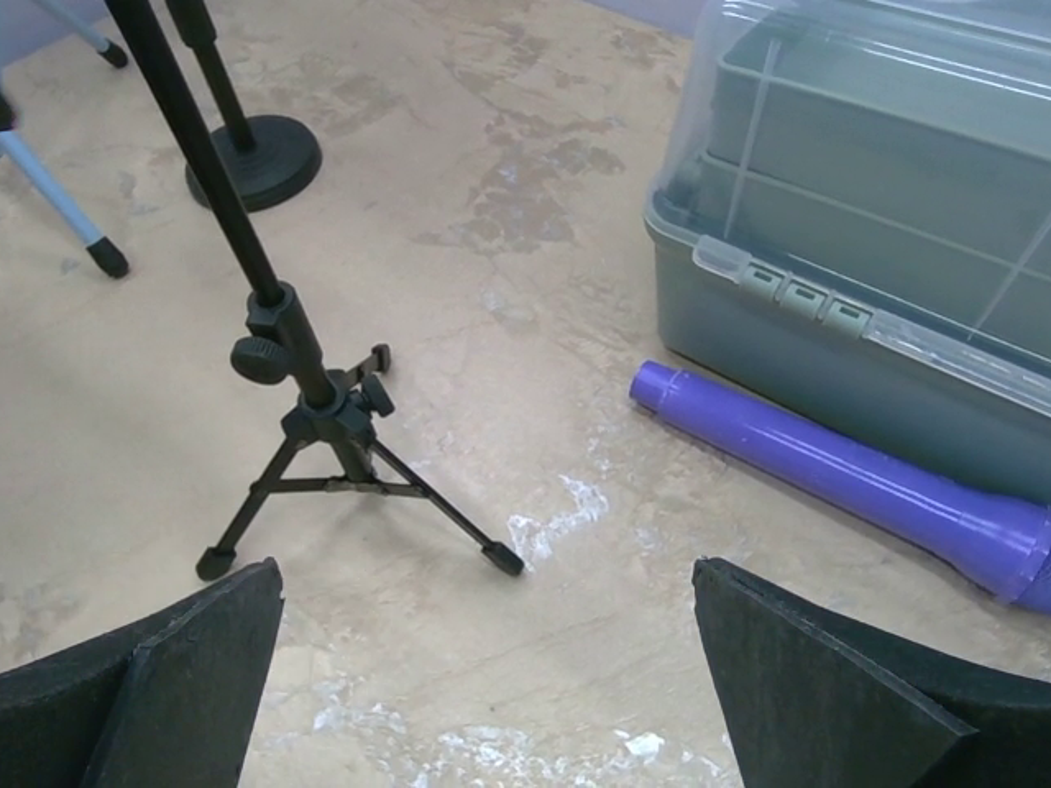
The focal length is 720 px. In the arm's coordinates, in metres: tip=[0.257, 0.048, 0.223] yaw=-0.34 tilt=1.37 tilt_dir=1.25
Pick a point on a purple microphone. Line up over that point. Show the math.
Purple microphone: at (1018, 549)
Going straight down, the gripper lands at: (532, 764)
Gap right in the image ≈ 0.219 m
Gap up in the image ≈ 0.072 m
Image right, in the arm's axes = (cos(yaw), sin(yaw)) = (cos(-0.34), sin(-0.34)) = (0.943, -0.333)
Image up, in the arm's axes = (-sin(yaw), cos(yaw)) = (0.333, 0.943)
Move = gap right × image right + gap up × image up = 0.219 × (0.943, -0.333) + 0.072 × (0.333, 0.943) = (0.230, -0.005) m
New position = tip + move = (0.257, 0.048) + (0.230, -0.005) = (0.487, 0.043) m
Distance to move = √(0.230² + (-0.005)²) = 0.230 m
Lined up already (within 0.02 m)? 0.230 ≥ 0.02, so no
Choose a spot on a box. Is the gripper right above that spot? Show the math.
Box: at (912, 220)
Going straight down, the gripper lands at: (532, 764)
Gap right in the image ≈ 0.162 m
Gap up in the image ≈ 0.162 m
Image right, in the arm's axes = (cos(yaw), sin(yaw)) = (cos(-0.34), sin(-0.34)) = (0.943, -0.333)
Image up, in the arm's axes = (-sin(yaw), cos(yaw)) = (0.333, 0.943)
Move = gap right × image right + gap up × image up = 0.162 × (0.943, -0.333) + 0.162 × (0.333, 0.943) = (0.207, 0.099) m
New position = tip + move = (0.257, 0.048) + (0.207, 0.099) = (0.464, 0.147) m
Distance to move = √(0.207² + 0.099²) = 0.229 m
Lined up (within 0.02 m)? 0.229 ≥ 0.02, so no
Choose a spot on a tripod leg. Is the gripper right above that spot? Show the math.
Tripod leg: at (215, 558)
Going straight down, the gripper lands at: (532, 764)
Gap right in the image ≈ -0.161 m
Gap up in the image ≈ 0.099 m
Image right, in the arm's axes = (cos(yaw), sin(yaw)) = (cos(-0.34), sin(-0.34)) = (0.943, -0.333)
Image up, in the arm's axes = (-sin(yaw), cos(yaw)) = (0.333, 0.943)
Move = gap right × image right + gap up × image up = -0.161 × (0.943, -0.333) + 0.099 × (0.333, 0.943) = (-0.119, 0.147) m
New position = tip + move = (0.257, 0.048) + (-0.119, 0.147) = (0.138, 0.195) m
Distance to move = √((-0.119)² + 0.147²) = 0.189 m
Lined up (within 0.02 m)? 0.189 ≥ 0.02, so no
